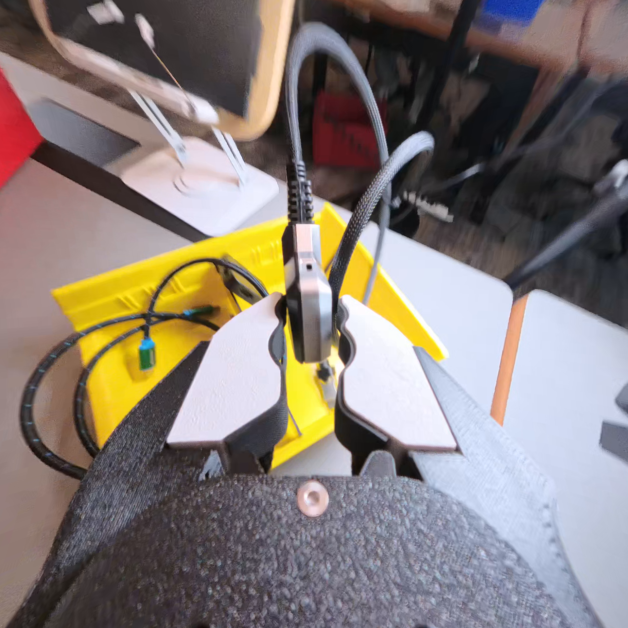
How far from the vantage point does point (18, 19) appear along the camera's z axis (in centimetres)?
221.7

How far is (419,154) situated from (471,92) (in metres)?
1.762

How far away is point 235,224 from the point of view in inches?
16.23

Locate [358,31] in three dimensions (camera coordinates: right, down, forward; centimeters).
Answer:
(19.1, -120.4, 112.5)

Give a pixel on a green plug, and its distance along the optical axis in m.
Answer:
(147,355), 0.278 m

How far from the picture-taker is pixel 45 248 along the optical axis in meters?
0.364

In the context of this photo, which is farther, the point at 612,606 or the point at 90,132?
the point at 90,132

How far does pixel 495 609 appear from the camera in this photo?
38mm

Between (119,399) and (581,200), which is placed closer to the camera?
(119,399)

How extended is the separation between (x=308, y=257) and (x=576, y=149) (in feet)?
10.068

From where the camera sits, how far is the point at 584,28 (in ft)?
3.348

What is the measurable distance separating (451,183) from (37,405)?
1899mm

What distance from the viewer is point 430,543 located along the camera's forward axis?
44mm

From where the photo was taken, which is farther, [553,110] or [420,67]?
[420,67]

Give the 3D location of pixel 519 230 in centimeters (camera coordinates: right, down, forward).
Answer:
(120.3, -49.0, 154.0)

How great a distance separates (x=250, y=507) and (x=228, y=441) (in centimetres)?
1.8

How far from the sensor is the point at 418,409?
0.072 meters

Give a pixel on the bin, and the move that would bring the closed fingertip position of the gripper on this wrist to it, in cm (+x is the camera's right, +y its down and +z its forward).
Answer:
(112,391), offset (-19.1, 8.1, 10.7)

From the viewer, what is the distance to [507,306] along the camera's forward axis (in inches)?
15.32

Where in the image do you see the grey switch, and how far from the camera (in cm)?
(307,326), 11.0 cm
